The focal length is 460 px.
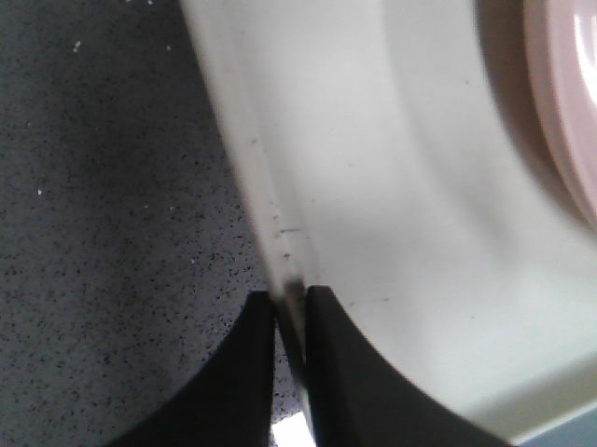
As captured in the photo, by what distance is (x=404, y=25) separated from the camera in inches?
5.35

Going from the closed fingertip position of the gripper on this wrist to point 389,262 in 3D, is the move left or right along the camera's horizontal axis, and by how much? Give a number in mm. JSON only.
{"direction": "right", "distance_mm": 32}

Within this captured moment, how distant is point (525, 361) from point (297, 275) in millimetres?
82

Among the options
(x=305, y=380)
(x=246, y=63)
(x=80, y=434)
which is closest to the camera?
(x=305, y=380)

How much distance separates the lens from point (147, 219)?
0.294 meters

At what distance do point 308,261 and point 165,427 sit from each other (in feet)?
0.295

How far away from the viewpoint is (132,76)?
12.01 inches

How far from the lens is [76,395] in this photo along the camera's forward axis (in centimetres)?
27.7

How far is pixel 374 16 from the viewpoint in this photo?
0.133 m

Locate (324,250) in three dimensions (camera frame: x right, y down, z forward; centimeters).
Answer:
(1.1, 1.5, 14.7)

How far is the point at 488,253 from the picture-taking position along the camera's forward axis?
15.0cm

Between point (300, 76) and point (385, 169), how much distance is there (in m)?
0.039

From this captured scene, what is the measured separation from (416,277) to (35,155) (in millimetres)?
255

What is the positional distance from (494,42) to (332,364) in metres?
0.112

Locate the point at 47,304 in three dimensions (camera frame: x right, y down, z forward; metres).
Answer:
(-0.148, 0.062, 0.283)

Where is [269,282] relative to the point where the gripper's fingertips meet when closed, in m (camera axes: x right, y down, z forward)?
(-0.007, -0.004, 0.030)

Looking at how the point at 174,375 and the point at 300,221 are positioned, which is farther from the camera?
the point at 174,375

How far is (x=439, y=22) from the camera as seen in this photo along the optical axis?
0.138 m

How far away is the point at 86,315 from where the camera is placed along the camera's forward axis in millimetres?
284

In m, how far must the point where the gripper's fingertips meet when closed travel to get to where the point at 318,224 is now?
0.036

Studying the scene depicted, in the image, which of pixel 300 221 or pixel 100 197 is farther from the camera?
pixel 100 197

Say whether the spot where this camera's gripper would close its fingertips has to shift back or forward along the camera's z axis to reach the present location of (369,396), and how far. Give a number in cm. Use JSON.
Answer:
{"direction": "back", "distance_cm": 4.9}

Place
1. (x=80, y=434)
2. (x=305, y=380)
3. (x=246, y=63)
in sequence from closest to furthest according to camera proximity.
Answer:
(x=305, y=380) → (x=246, y=63) → (x=80, y=434)

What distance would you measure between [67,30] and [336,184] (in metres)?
0.253

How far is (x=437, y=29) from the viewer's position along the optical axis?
13.8 centimetres

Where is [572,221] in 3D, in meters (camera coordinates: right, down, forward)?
(0.090, 0.006, 0.148)

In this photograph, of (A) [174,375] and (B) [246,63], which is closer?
(B) [246,63]
